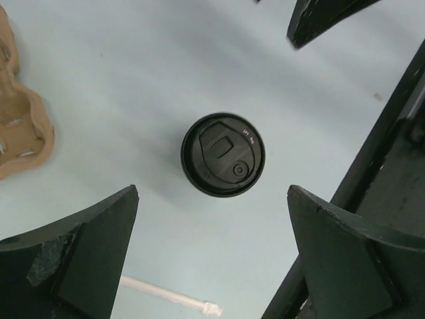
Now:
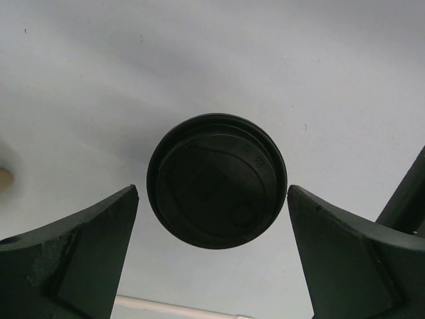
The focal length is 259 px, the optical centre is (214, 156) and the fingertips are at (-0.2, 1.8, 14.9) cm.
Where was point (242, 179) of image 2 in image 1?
[242, 148]
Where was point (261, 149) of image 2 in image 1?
[254, 134]
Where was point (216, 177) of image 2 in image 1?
[228, 143]
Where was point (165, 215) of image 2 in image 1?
[194, 164]
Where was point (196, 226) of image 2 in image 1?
[212, 173]
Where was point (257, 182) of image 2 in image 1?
[250, 152]
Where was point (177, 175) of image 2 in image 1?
[206, 138]
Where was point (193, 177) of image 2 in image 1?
[215, 141]
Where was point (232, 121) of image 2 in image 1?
[239, 118]
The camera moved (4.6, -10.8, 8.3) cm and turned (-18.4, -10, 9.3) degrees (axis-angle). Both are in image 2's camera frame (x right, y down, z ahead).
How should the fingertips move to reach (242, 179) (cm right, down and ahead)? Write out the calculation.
In image 1: (242, 148)
Lens distortion: small
Corrected for the turn = (242, 148) rotated by (18.4, 10, -9.3) degrees = (284, 50)
Disparity in y = 50 − 179 = -129 px
Pixels from centre = 50 − 156 = -106 px
Depth = (focal length × move down − pixels from centre × move ahead) / disparity = (259 × (-10.8) − (-106) × 8.3) / (-129) = (-2797.2 − (-879.8)) / (-129) = -1917.4 / (-129) = 14.9 cm
Right of the camera = (x − centre x) × depth / focal length = (242 − 214) × 14.9 / 259 = 1.6 cm
Down from the camera = (y − centre y) × depth / focal length = (179 − 156) × 14.9 / 259 = 1.3 cm
Offset = (right, down, depth) − fingertips = (1.6, 1.3, 14.9) − (-0.2, 1.8, 14.9) = (1.8, -0.5, 0.0) cm
Between the fingers? yes
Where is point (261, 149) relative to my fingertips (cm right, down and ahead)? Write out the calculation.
In image 1: (254, 134)
Lens distortion: small
Corrected for the turn = (254, 134) rotated by (18.4, 10, -9.3) degrees = (296, 30)
Disparity in y = 30 − 149 = -119 px
Pixels from centre = 30 − 156 = -126 px
Depth = (focal length × move down − pixels from centre × move ahead) / disparity = (259 × (-10.8) − (-126) × 8.3) / (-119) = (-2797.2 − (-1045.8)) / (-119) = -1751.4 / (-119) = 14.7 cm
Right of the camera = (x − centre x) × depth / focal length = (261 − 214) × 14.7 / 259 = 2.7 cm
Down from the camera = (y − centre y) × depth / focal length = (149 − 156) × 14.7 / 259 = -0.4 cm
Offset = (right, down, depth) − fingertips = (2.7, -0.4, 14.7) − (-0.2, 1.8, 14.9) = (2.9, -2.2, -0.2) cm
Between the fingers? no
